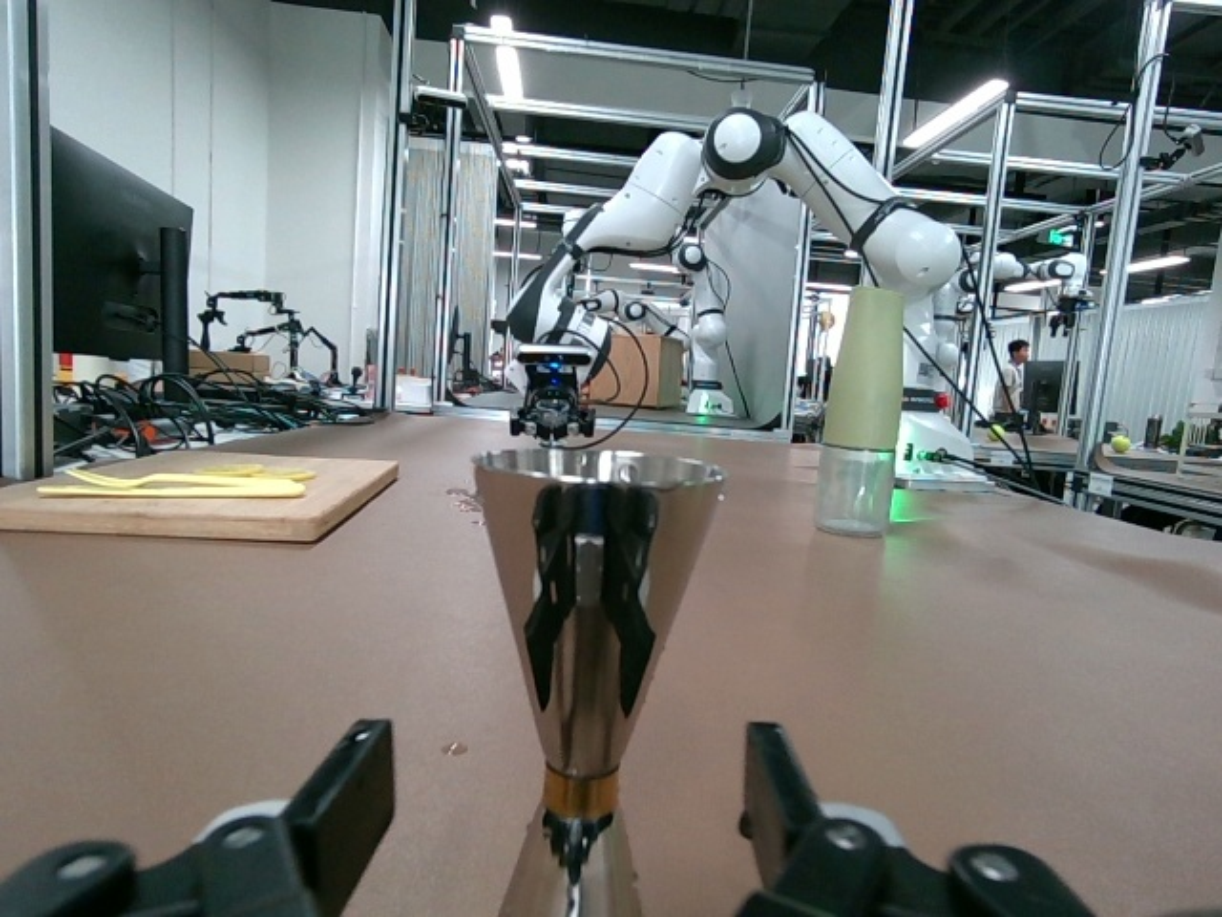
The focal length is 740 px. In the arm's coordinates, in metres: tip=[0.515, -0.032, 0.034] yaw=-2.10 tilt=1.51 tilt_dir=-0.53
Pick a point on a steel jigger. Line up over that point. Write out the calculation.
Steel jigger: pixel (594, 652)
Where the gripper would land: below the image
Offset right in the image ≈ 0.004 m
Offset up in the image ≈ -0.037 m (measured in the arm's xy plane; from this camera angle, the point appears above the landing spot)
Image right, in the arm's axes = (cos(yaw), sin(yaw)) = (cos(-2.10), sin(-2.10)) = (-0.505, -0.863)
Image up, in the arm's axes = (-sin(yaw), cos(yaw)) = (0.863, -0.505)
Move = offset right × image right + offset up × image up = 0.004 × (-0.505, -0.863) + (-0.037) × (0.863, -0.505) = (-0.034, 0.015) m
Goal = tip + move = (0.515, -0.032) + (-0.034, 0.015) = (0.481, -0.017) m
Distance to move = √((-0.034)² + 0.015²) = 0.037 m
Already lined up (within 0.02 m)? 0.037 ≥ 0.02, so no
